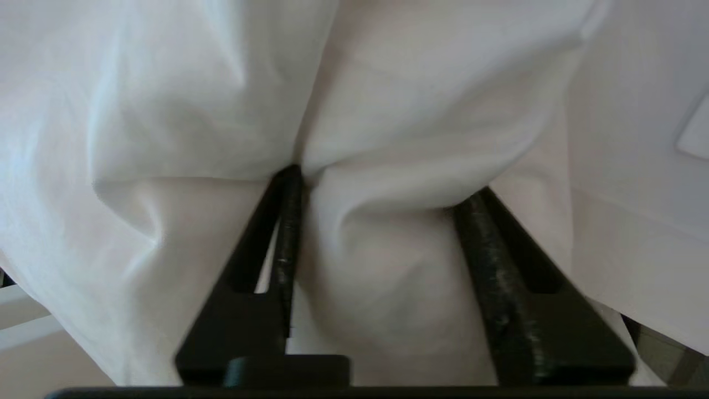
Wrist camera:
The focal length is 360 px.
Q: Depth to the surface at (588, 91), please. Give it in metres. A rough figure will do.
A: Approximately 0.14 meters.
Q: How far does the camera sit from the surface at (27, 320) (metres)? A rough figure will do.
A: About 0.38 meters from the camera.
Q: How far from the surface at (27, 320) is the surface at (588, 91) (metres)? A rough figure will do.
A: I get 0.54 meters.
